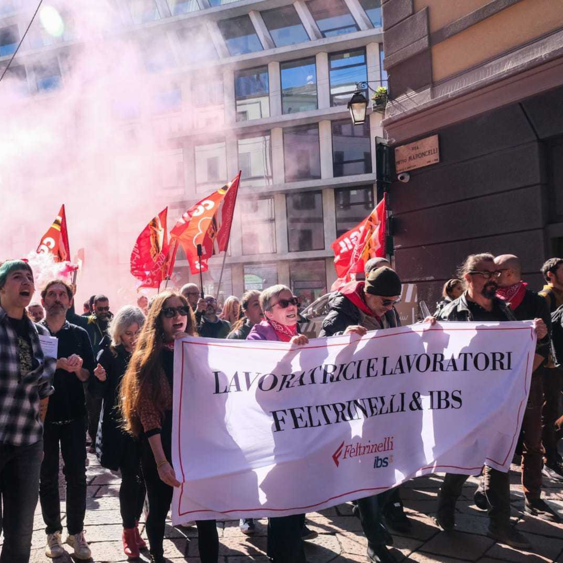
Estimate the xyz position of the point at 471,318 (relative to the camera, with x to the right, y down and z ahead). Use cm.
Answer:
(126, 24, 412)

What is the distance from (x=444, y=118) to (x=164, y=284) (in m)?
20.6

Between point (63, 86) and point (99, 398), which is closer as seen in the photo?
point (99, 398)

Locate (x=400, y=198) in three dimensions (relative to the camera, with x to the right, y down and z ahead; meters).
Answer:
(1.85, -1.30, 9.70)

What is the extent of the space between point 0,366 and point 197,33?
94.4 ft

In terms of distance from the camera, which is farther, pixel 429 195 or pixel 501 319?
pixel 429 195

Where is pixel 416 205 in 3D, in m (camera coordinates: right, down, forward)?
(2.04, -1.15, 9.38)

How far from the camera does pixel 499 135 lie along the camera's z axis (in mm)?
8031

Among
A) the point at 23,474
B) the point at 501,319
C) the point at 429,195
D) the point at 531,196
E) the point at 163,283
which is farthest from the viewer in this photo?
the point at 163,283

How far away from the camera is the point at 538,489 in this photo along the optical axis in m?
4.37

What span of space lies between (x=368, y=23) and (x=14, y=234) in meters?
20.8

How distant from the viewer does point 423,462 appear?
359 centimetres

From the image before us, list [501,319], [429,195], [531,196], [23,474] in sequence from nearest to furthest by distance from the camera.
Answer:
[23,474]
[501,319]
[531,196]
[429,195]

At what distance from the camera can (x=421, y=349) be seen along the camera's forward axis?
148 inches

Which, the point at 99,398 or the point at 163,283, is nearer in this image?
the point at 99,398

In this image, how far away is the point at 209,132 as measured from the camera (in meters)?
29.1

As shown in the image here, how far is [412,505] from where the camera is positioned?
4.70 metres

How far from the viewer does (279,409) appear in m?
3.44

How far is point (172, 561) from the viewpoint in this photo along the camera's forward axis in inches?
151

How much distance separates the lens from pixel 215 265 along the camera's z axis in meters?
27.3

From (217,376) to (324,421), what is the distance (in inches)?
26.0

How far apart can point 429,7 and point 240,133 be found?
20348 millimetres

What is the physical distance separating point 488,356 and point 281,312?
1.30m
